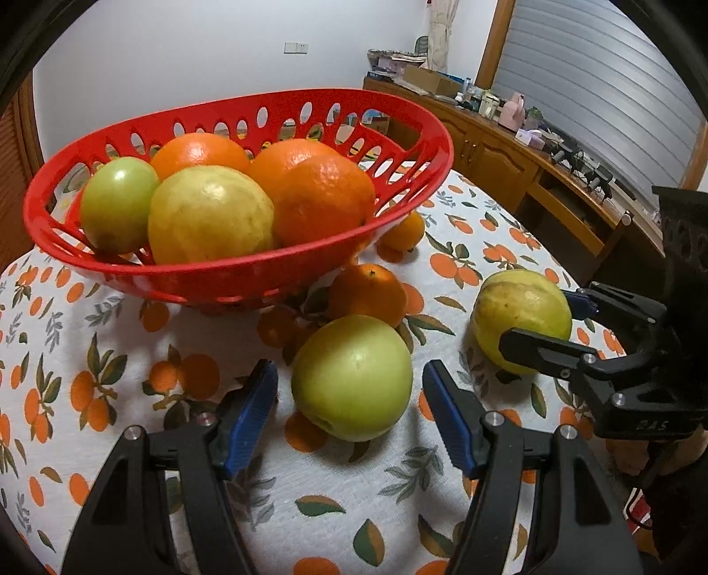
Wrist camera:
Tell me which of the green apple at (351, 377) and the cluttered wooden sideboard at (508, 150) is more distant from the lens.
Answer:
The cluttered wooden sideboard.
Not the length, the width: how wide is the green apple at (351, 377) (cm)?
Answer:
4.8 cm.
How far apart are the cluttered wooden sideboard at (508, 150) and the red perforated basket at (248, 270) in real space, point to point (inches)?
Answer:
53.9 in.
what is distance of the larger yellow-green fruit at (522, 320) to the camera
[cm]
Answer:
11.9 cm.
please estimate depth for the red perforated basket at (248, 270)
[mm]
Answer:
66 mm.
